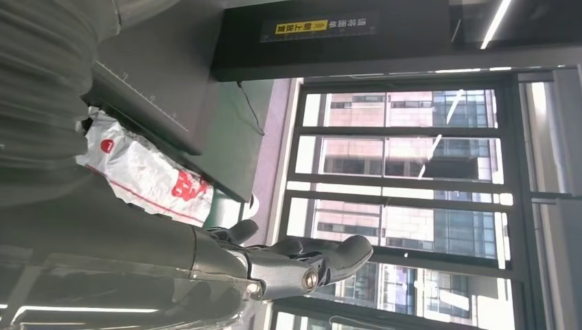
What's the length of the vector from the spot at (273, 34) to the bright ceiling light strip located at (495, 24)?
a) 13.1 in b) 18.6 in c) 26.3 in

a

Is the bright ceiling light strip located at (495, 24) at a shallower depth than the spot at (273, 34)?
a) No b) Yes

b

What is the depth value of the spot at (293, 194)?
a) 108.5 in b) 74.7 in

a

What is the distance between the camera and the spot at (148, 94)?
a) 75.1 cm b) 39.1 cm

b

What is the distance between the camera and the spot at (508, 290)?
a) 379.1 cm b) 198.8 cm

b

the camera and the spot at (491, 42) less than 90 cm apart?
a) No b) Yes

b

